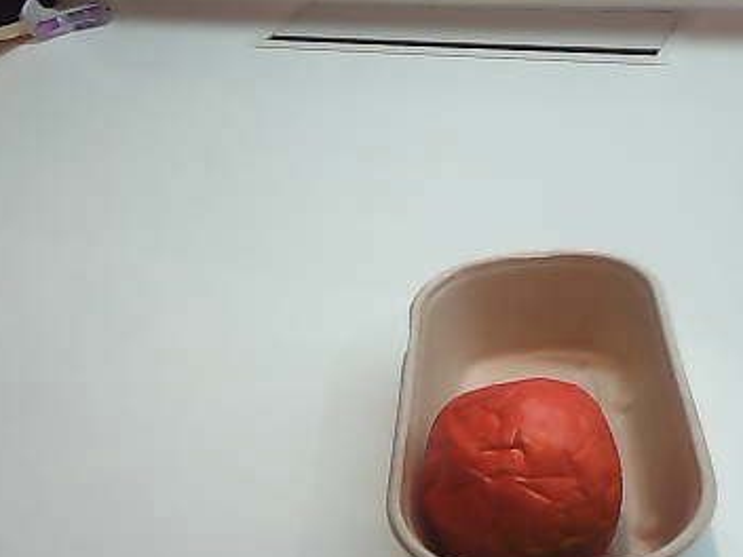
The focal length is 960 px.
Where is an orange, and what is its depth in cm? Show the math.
Location: (520, 473)
Edges: (416, 475), (621, 475)
Apparent size = 621 - 416 = 205 px
Real size ≈ 7.2 cm
Depth = focal length * real size / apparent size = 960 * 7.2 / 205 = 33.7 cm
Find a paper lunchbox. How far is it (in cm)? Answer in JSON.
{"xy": [670, 437], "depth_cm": 37.5}
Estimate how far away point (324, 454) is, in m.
0.43
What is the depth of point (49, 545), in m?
0.41
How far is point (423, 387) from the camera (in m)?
0.40
